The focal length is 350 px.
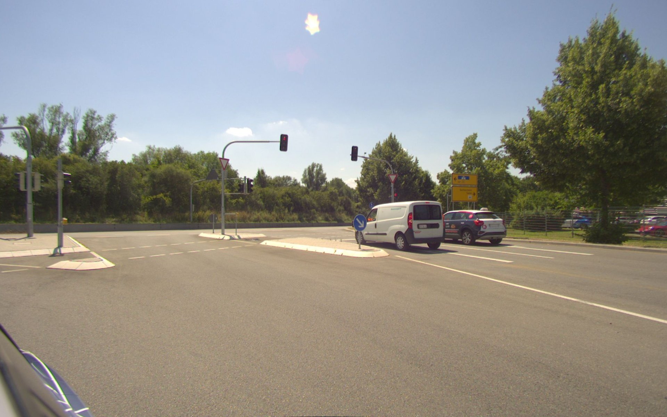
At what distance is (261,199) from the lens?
60.5 m

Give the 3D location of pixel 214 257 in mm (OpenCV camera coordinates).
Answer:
(-3639, 1560, 11092)

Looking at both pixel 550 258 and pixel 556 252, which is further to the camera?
pixel 556 252

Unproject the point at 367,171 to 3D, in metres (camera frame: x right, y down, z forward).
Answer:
(4.91, -4.34, 43.57)

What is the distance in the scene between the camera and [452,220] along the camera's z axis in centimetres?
1576

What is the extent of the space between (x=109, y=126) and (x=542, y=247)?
172 feet

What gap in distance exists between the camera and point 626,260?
361 inches

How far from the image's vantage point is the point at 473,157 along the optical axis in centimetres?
2614

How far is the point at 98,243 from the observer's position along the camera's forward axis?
15.8 metres

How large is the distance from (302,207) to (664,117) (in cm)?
5903

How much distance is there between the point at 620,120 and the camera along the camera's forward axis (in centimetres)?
1620

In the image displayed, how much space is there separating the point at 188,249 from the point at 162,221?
31.3 meters

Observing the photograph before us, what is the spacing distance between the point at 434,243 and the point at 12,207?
38.1 m

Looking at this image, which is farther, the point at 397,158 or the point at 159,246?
the point at 397,158

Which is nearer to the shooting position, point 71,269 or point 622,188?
point 71,269

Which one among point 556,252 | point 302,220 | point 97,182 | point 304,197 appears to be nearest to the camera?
point 556,252

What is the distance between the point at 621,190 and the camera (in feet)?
56.0

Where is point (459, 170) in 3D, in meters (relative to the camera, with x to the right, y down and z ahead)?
(10.01, -2.74, 26.47)

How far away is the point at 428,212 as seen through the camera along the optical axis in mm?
13101

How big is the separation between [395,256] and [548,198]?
2966 cm

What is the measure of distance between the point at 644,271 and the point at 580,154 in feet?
29.1

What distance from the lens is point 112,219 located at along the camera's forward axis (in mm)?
37069

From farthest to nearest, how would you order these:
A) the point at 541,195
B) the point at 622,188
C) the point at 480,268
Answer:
the point at 541,195
the point at 622,188
the point at 480,268
